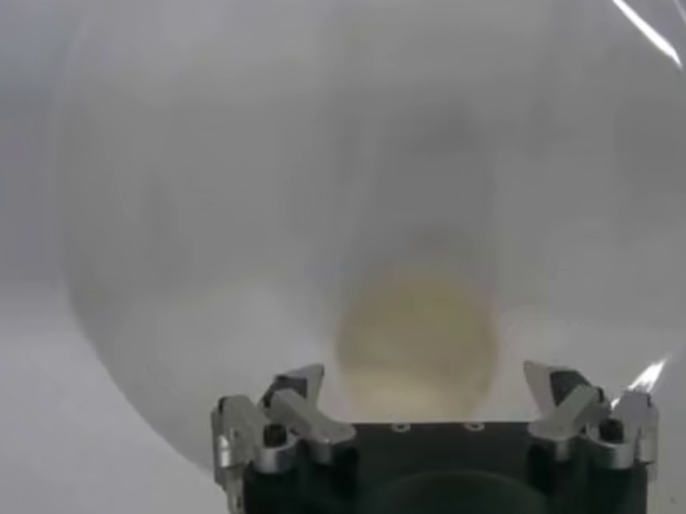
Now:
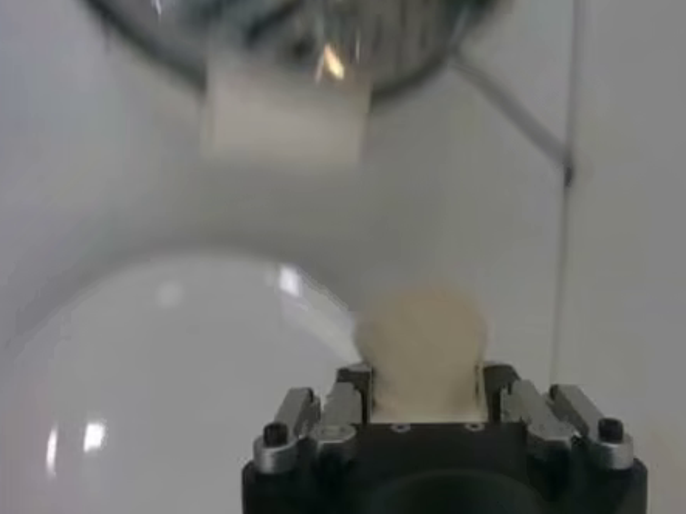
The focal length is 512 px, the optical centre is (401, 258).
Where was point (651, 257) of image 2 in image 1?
out of view
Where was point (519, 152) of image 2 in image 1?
out of view
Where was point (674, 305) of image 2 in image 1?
out of view
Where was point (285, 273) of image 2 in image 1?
out of view
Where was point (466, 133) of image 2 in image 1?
out of view
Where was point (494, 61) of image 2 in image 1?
out of view
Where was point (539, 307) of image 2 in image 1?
out of view
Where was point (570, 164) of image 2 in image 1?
out of view
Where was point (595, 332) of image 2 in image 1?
out of view
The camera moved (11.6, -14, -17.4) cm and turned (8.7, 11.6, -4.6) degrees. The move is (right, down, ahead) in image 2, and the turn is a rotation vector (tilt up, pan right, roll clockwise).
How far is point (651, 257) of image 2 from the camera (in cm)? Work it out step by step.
Match in image 1: out of view, so can't triangulate
Depth by eye ≈ 60.2 cm
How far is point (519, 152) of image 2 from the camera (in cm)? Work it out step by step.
Match in image 1: out of view, so can't triangulate
Depth by eye ≈ 54.2 cm
